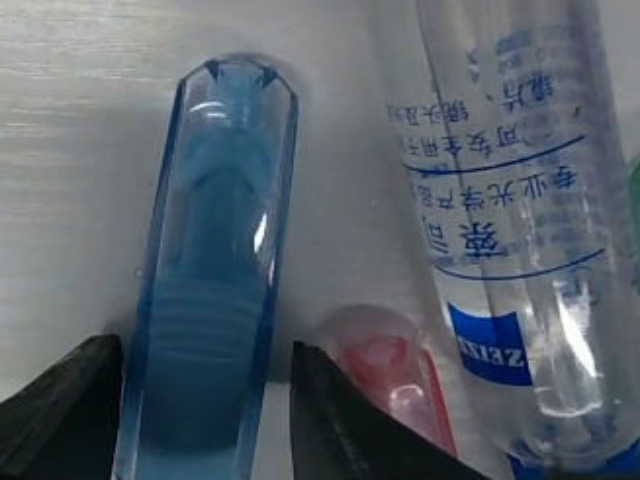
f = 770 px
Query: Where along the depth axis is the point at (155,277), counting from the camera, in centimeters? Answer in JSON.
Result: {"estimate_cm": 13.0}
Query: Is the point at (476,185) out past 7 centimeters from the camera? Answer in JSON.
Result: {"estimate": true}
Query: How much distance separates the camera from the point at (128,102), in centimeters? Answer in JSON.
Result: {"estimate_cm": 12.9}
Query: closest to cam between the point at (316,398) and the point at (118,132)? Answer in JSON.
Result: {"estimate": "point at (316,398)"}
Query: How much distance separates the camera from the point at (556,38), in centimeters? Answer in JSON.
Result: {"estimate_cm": 11.1}
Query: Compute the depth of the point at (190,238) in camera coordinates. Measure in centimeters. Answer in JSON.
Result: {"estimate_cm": 12.7}
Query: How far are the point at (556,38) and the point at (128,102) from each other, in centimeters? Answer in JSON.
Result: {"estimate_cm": 6.8}
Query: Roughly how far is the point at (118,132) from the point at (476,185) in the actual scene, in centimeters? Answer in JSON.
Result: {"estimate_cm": 6.0}
